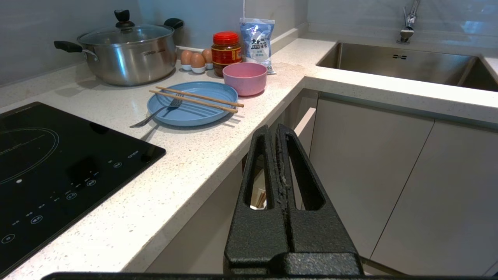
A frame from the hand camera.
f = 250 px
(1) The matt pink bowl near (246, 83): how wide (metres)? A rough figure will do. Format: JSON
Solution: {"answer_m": 0.11}
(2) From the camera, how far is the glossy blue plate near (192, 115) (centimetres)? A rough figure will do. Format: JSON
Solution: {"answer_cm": 56}
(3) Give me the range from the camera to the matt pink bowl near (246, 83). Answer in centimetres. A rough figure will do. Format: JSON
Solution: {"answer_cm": 62}
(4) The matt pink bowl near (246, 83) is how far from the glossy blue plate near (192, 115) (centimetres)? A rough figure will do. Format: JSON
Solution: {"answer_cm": 16}
